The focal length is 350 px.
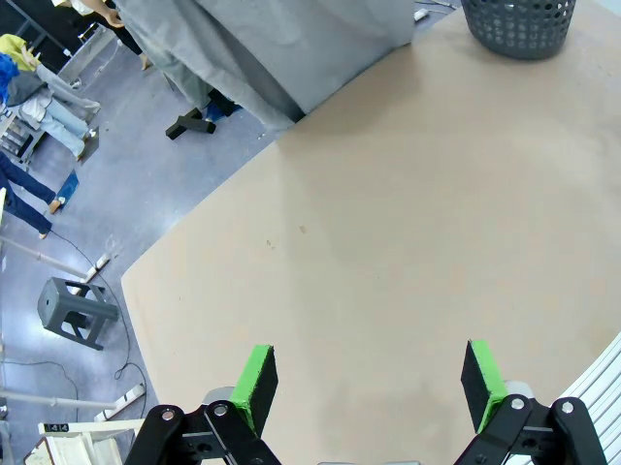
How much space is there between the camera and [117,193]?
231.2 cm

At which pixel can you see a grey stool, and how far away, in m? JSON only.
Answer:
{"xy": [76, 312], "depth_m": 1.756}

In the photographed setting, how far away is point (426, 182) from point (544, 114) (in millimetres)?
225

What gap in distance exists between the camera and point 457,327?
38.6 centimetres

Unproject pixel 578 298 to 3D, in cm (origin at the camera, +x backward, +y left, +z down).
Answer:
(-33.3, -32.5, 7.5)

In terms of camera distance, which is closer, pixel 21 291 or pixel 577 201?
pixel 577 201

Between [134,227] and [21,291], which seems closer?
[134,227]

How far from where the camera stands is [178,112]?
93.36 inches

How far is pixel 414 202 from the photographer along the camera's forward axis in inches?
18.25

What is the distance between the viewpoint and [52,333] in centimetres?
206.9

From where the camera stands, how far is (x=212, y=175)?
6.371 ft

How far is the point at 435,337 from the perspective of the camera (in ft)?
1.288

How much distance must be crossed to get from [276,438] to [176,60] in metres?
2.034

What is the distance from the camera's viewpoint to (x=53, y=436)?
1.036 m

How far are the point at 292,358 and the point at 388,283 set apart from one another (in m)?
0.163

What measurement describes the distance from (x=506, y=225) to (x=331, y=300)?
25.1cm

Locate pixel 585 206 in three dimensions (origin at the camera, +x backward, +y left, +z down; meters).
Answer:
(-0.363, -0.363, -0.040)

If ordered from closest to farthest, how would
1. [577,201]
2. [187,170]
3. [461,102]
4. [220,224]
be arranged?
[577,201]
[461,102]
[220,224]
[187,170]
